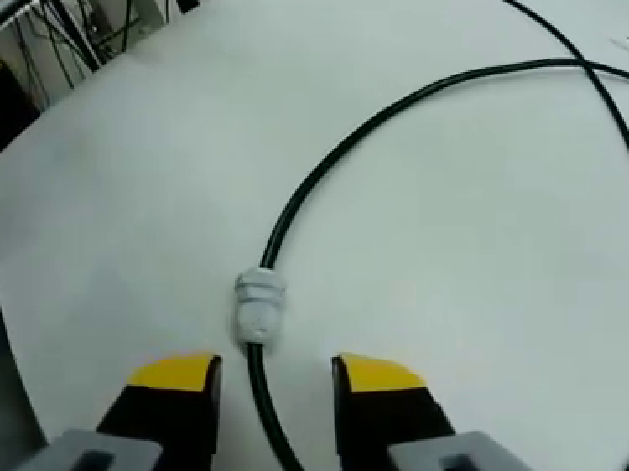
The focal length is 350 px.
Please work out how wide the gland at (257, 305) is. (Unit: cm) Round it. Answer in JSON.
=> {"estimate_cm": 2}
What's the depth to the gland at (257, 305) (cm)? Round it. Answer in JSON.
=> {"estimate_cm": 14}
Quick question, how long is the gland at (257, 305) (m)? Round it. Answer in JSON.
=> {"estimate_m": 0.03}
